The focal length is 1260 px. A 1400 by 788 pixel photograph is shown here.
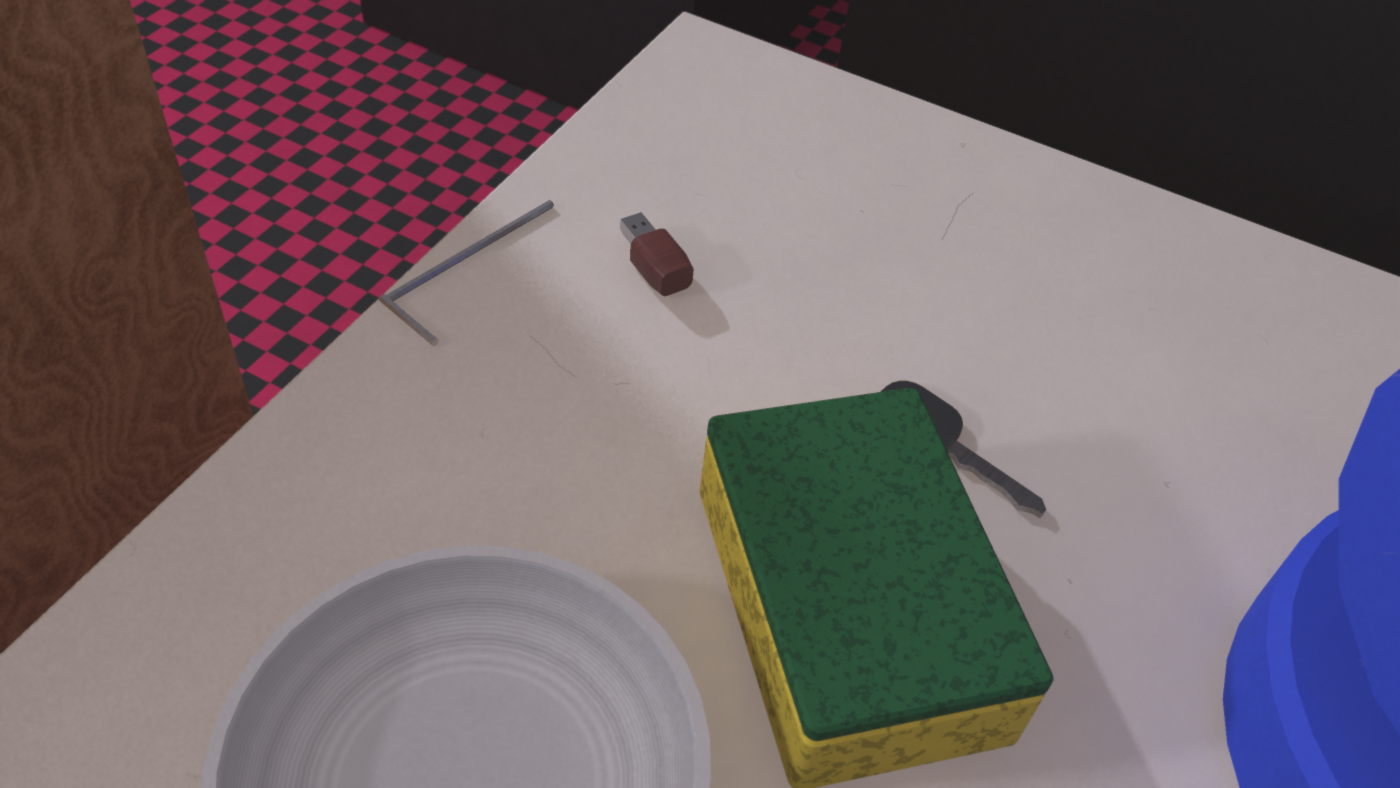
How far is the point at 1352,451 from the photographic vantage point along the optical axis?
27.0 centimetres

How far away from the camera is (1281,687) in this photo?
294 mm

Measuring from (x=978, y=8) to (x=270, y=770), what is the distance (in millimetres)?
599

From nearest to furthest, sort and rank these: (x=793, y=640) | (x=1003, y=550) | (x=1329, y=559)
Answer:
(x=793, y=640) → (x=1329, y=559) → (x=1003, y=550)

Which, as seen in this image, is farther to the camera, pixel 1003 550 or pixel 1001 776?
pixel 1003 550

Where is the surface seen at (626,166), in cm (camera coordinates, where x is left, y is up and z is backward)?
(2.6, 8.2, -45.2)

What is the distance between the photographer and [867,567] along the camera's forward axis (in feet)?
1.004

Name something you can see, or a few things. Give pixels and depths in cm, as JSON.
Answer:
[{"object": "plug", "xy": [657, 255], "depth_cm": 40.5}]

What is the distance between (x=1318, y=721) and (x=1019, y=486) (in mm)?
104

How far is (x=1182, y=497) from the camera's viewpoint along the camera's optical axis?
37.1cm

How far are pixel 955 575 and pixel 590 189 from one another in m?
0.205

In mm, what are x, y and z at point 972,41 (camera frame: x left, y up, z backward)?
(-161, 209, -743)

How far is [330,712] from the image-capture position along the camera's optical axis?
0.982 ft

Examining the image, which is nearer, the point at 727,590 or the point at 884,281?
the point at 727,590

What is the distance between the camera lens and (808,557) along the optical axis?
307 mm

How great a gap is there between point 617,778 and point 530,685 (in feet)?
0.108

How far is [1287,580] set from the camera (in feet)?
1.030

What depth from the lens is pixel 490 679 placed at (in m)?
0.311
